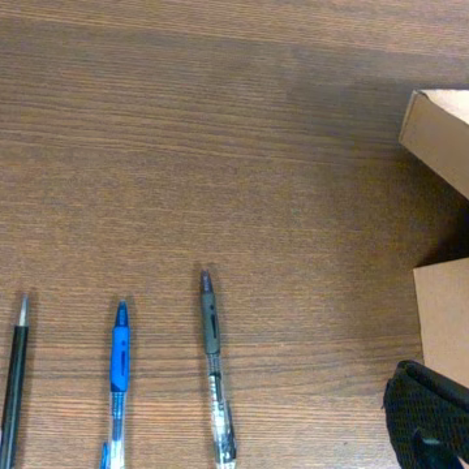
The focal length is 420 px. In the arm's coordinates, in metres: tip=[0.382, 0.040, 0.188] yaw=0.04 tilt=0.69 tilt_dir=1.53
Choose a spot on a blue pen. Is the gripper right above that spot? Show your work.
Blue pen: pixel (119, 362)
Spot straight below the gripper: (166, 351)
Gap right in the picture ≈ -0.031 m
Gap up in the picture ≈ -0.008 m
Picture right, in the arm's axes = (cos(yaw), sin(yaw)) = (cos(0.04), sin(0.04)) = (0.999, 0.040)
Picture up, in the arm's axes = (-sin(yaw), cos(yaw)) = (-0.040, 0.999)
Move = gap right × picture right + gap up × picture up = -0.031 × (0.999, 0.040) + (-0.008) × (-0.040, 0.999) = (-0.031, -0.009) m
Target = tip + move = (0.382, 0.040) + (-0.031, -0.009) = (0.351, 0.031) m
Length of the move = √((-0.031)² + (-0.009)²) = 0.032 m
Lined up (within 0.02 m)? 0.032 ≥ 0.02, so no
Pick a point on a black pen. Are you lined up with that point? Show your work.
Black pen: pixel (7, 444)
Spot straight below the gripper: (166, 351)
Gap right in the picture ≈ -0.098 m
Gap up in the picture ≈ -0.058 m
Picture right, in the arm's axes = (cos(yaw), sin(yaw)) = (cos(0.04), sin(0.04)) = (0.999, 0.040)
Picture up, in the arm's axes = (-sin(yaw), cos(yaw)) = (-0.040, 0.999)
Move = gap right × picture right + gap up × picture up = -0.098 × (0.999, 0.040) + (-0.058) × (-0.040, 0.999) = (-0.096, -0.062) m
Target = tip + move = (0.382, 0.040) + (-0.096, -0.062) = (0.286, -0.022) m
Length of the move = √((-0.096)² + (-0.062)²) = 0.114 m
Lined up (within 0.02 m)? 0.114 ≥ 0.02, so no
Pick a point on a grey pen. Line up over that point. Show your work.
Grey pen: pixel (220, 411)
Spot straight below the gripper: (166, 351)
Gap right in the picture ≈ 0.036 m
Gap up in the picture ≈ -0.038 m
Picture right, in the arm's axes = (cos(yaw), sin(yaw)) = (cos(0.04), sin(0.04)) = (0.999, 0.040)
Picture up, in the arm's axes = (-sin(yaw), cos(yaw)) = (-0.040, 0.999)
Move = gap right × picture right + gap up × picture up = 0.036 × (0.999, 0.040) + (-0.038) × (-0.040, 0.999) = (0.037, -0.037) m
Target = tip + move = (0.382, 0.040) + (0.037, -0.037) = (0.419, 0.003) m
Length of the move = √(0.037² + (-0.037)²) = 0.052 m
Lined up before the move (within 0.02 m)? 0.052 ≥ 0.02, so no
